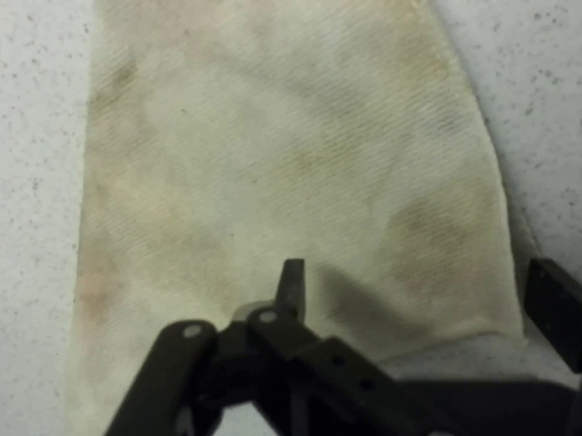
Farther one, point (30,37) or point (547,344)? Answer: point (30,37)
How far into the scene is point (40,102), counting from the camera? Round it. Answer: 0.20 metres
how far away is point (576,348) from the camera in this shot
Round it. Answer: 0.12 metres
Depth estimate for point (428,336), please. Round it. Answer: 0.17 metres
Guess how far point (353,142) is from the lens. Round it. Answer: 0.16 metres
